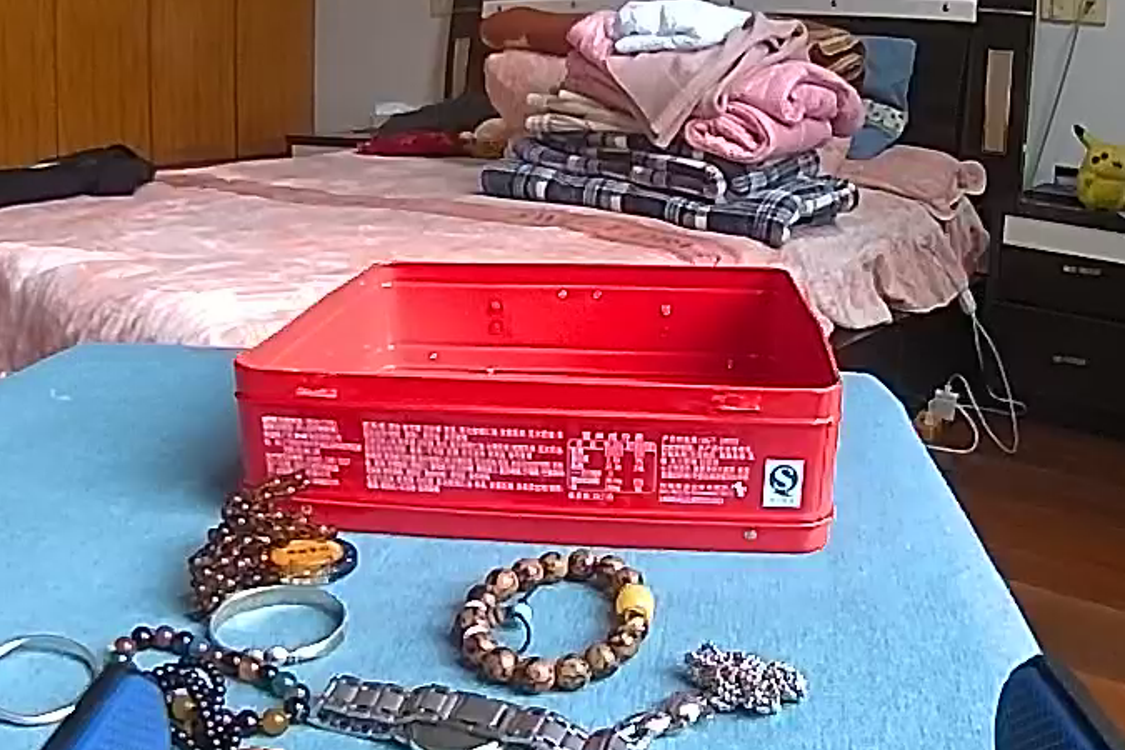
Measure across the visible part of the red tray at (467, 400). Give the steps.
True size ≈ 23.6 cm
Edge pixels: (238, 402), (838, 410)
Apparent size = √((838 − 238)² + (410 − 402)²) = 600 px
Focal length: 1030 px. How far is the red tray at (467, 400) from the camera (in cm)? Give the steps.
Depth = focal length × true size ÷ apparent size = 1030 × 23.6 ÷ 600 = 40.5 cm
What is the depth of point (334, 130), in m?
3.95
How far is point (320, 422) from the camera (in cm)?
39.8
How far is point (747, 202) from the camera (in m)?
1.55
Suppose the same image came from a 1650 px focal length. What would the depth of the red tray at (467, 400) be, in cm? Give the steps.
Depth = focal length × true size ÷ apparent size = 1650 × 23.6 ÷ 600 = 64.9 cm
